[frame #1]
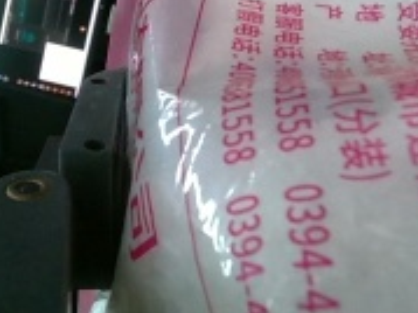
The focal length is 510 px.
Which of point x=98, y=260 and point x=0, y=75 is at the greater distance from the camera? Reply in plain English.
Comparing point x=0, y=75 and point x=98, y=260, the more distant object is point x=0, y=75.
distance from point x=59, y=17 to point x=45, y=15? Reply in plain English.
The Euclidean distance from point x=59, y=17 to point x=45, y=15 measures 0.05 m.
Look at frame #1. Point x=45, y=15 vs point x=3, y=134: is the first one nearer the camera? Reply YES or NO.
YES
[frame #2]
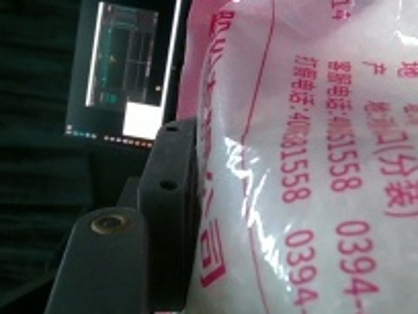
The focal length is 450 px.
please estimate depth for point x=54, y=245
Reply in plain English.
From where the picture was taken, point x=54, y=245 is about 2.13 m away.
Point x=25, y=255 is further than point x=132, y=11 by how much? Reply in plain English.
Measured from the camera, point x=25, y=255 sits behind point x=132, y=11 by 0.55 m.
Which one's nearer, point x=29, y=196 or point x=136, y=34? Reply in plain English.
In the depth comparison of point x=29, y=196 and point x=136, y=34, the closer one is point x=136, y=34.
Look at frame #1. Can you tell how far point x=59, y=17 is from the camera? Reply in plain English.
Looking through the camera, point x=59, y=17 is about 1.55 m away.
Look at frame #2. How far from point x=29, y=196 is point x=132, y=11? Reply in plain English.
Straight-line distance, point x=132, y=11 to point x=29, y=196: 1.01 m.
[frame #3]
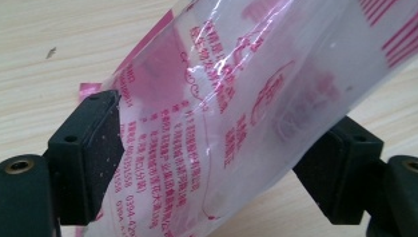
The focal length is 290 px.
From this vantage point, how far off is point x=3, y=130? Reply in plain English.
Point x=3, y=130 lies at roughly 0.20 m from the camera.
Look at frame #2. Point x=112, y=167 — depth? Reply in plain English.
The distance from the camera to point x=112, y=167 is 1.88 m.
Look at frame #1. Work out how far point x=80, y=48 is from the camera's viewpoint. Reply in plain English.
The camera sees point x=80, y=48 at a depth of 1.58 m.
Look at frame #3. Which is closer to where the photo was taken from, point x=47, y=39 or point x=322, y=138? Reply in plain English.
From the camera's viewpoint, the closer of point x=47, y=39 and point x=322, y=138 is point x=322, y=138.
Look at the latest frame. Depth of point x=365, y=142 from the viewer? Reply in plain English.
The range from the camera to point x=365, y=142 is 0.07 m.
